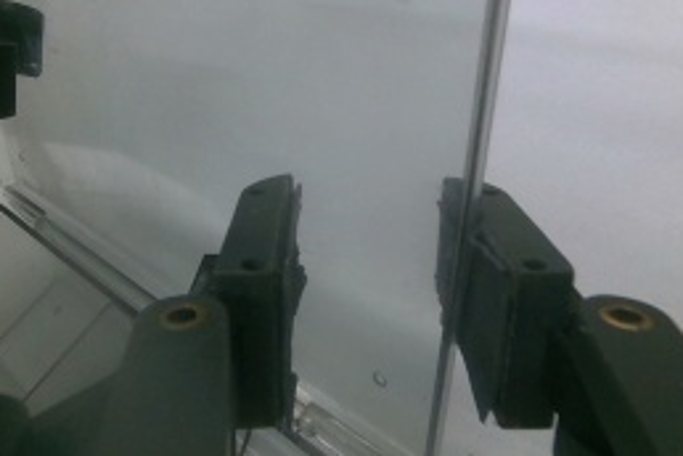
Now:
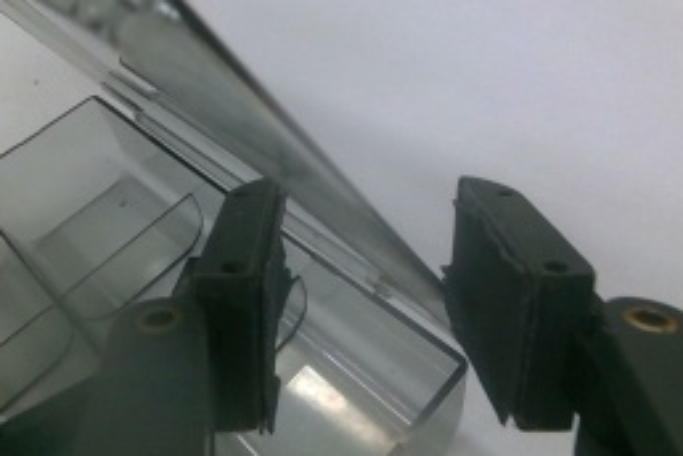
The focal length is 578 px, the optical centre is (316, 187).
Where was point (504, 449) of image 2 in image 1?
out of view
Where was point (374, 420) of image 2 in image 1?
out of view
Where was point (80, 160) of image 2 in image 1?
out of view
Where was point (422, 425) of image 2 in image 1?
out of view
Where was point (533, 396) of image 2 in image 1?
on the gripper
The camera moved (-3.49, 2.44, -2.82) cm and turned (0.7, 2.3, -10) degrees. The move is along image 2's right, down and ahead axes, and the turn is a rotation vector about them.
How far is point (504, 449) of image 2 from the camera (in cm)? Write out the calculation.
In image 1: out of view, so can't triangulate
Depth by eye ≈ 16.2 cm
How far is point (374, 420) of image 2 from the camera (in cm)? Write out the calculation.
In image 1: out of view, so can't triangulate
Depth by eye ≈ 17.3 cm
